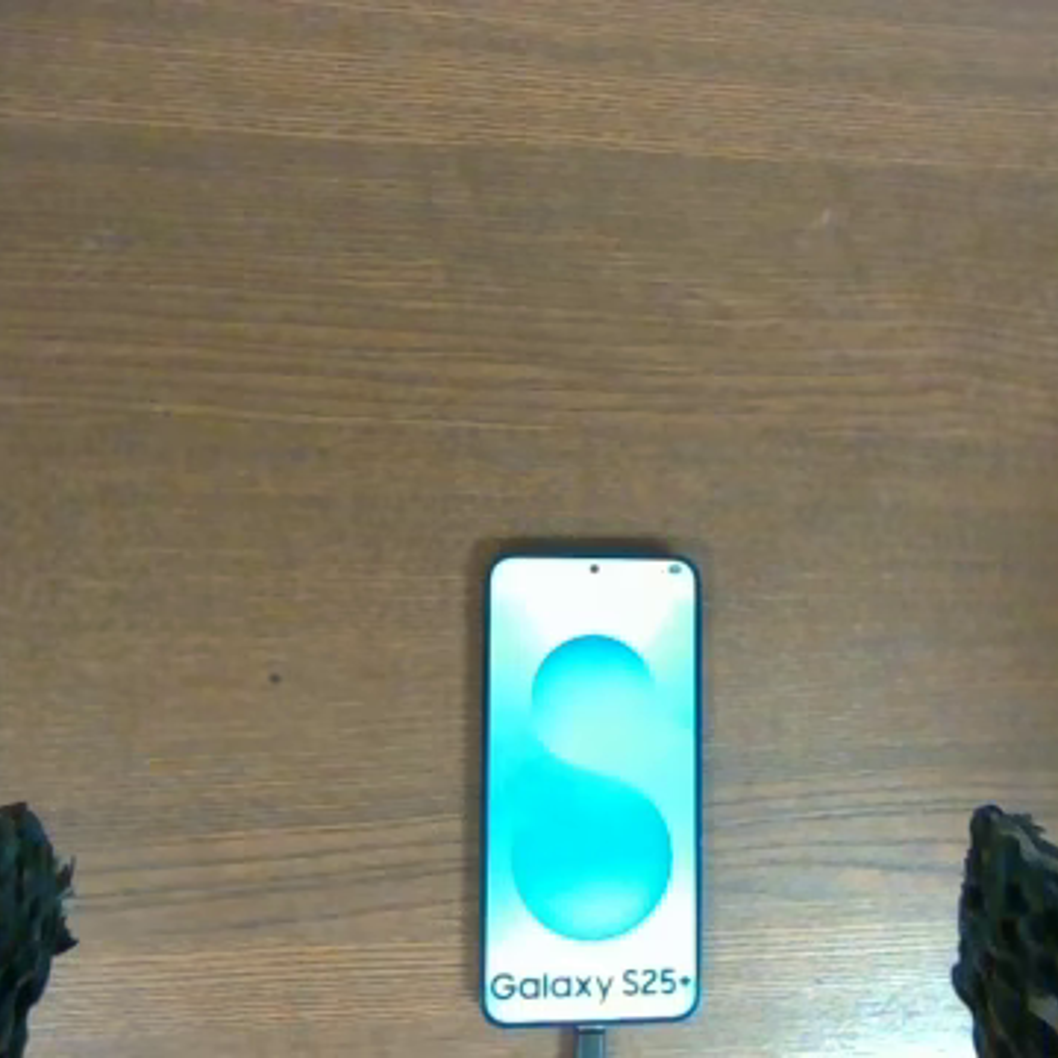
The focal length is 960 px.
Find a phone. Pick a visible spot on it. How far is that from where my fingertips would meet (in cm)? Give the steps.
Where the fingertips would meet: at (518, 869), depth ≈ 9.5 cm
Phone: at (595, 615), depth ≈ 33.1 cm
Forward = object depth - fingertip depth = 33.1 - 9.5 = 23.6 cm
Right of the fingertips ≈ 2.4 cm
Down from the fingertips ≈ -0.5 cm
Straight-line distance = √(forward² + right² + down²) = √(23.6² + 2.4² + (-0.5)²) = 23.7 cm
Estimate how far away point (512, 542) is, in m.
0.339
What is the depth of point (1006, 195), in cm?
37.7
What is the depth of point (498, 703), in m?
0.326
